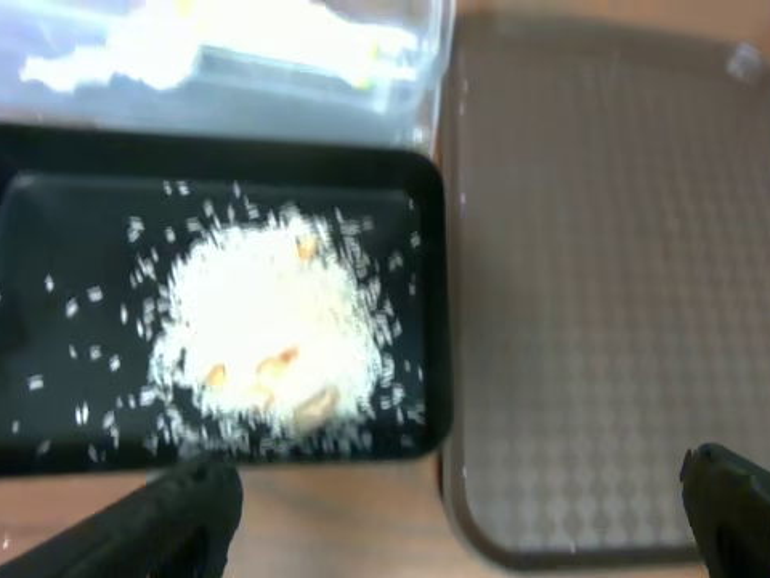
gripper advance to level with the black tray located at (48, 187) = 24 centimeters
the black tray located at (48, 187) lateral position vs fingertips = 25 centimeters left
